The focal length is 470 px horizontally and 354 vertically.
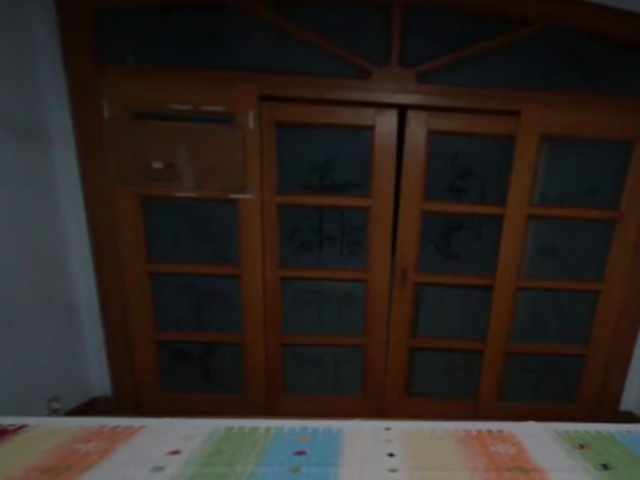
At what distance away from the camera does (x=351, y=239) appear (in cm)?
227.5

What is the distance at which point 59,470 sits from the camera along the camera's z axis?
0.66m

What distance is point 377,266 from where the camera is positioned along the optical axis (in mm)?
2240

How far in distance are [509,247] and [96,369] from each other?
219.7 cm

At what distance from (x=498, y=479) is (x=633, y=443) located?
333 millimetres

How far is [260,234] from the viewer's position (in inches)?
91.23

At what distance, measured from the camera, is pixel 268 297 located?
7.683ft

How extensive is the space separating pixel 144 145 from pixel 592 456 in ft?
7.25

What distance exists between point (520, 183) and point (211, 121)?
1312 mm

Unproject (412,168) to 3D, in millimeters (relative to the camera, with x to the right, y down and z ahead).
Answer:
(414, -397, 2195)

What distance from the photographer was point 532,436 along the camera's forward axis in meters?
0.72

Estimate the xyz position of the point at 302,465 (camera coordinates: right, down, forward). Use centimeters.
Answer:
(-3.7, 45.2, 64.2)

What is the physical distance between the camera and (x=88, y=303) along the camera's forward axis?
239.1 centimetres

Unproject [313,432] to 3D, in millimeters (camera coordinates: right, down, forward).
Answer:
(-21, 451, 769)

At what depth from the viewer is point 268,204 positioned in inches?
90.41

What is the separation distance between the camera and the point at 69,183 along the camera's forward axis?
2358 millimetres
